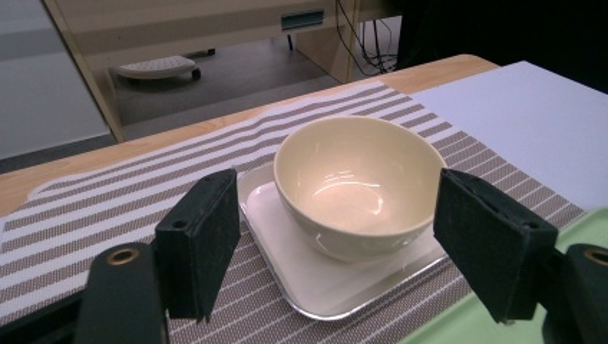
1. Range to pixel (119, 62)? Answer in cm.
about 114.0 centimeters
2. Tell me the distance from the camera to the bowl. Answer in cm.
about 27.1 centimeters
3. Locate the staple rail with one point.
not in this picture
